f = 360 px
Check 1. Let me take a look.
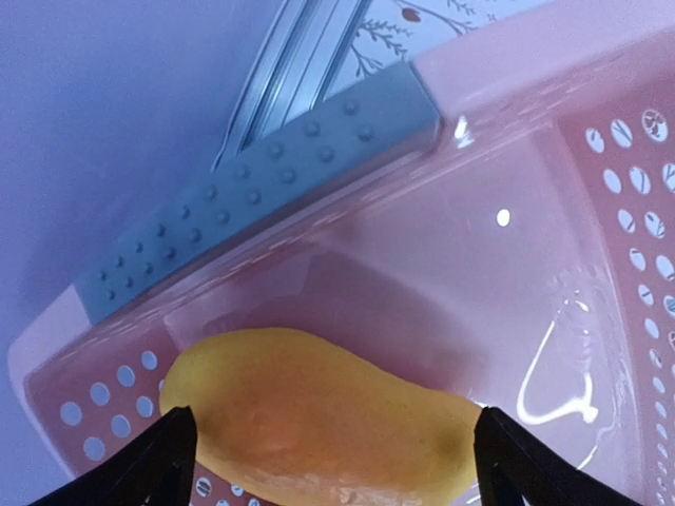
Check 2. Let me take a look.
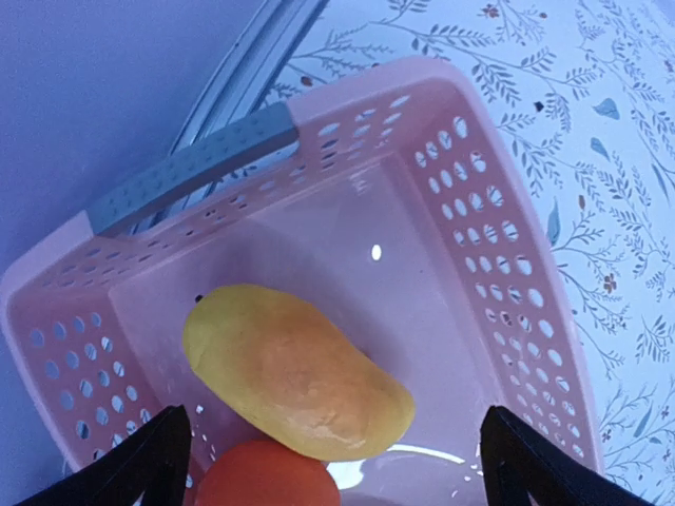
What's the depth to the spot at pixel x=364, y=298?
about 19.2 centimeters
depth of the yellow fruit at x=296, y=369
about 13.6 centimeters
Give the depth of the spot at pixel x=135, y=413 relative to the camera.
about 15.7 centimeters
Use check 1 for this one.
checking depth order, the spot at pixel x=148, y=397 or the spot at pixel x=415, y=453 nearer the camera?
the spot at pixel x=415, y=453
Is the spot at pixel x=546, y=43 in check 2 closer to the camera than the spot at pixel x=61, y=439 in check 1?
no
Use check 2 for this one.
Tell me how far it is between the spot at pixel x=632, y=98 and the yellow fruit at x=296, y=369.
about 32.7 centimeters
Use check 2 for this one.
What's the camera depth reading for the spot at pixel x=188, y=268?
about 18.8 centimeters
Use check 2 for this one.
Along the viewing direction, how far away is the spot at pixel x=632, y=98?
about 21.2 centimeters
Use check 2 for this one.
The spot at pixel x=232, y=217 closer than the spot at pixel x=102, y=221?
no
